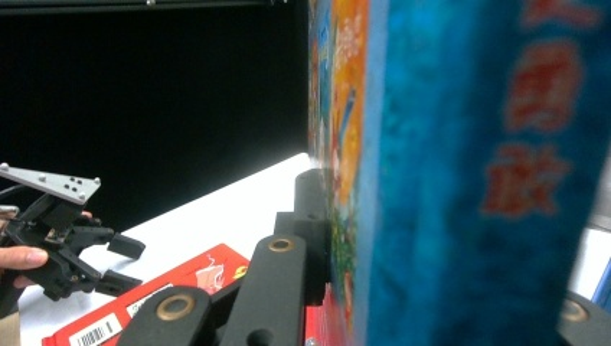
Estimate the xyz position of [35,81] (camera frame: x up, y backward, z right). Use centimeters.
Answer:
(26.8, -91.1, -79.0)

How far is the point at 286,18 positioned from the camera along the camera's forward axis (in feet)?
4.724

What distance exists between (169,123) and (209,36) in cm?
37.6

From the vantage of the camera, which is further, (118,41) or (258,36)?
(258,36)

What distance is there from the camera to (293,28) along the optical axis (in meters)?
1.475

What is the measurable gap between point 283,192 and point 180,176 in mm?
866

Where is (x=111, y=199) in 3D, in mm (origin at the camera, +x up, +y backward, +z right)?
(-94, -1097, -681)

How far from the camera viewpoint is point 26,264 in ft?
0.969

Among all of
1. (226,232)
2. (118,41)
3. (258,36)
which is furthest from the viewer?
(258,36)

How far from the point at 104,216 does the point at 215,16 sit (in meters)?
0.857

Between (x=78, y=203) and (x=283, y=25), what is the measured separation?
131.1 centimetres

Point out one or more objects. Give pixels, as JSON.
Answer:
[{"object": "blue book", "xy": [447, 173]}]

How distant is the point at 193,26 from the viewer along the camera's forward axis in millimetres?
1178

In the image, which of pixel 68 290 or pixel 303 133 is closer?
pixel 68 290

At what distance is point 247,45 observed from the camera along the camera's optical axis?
4.402ft

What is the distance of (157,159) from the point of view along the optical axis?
118.0 centimetres

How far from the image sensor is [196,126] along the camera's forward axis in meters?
1.260

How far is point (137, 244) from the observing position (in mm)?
406
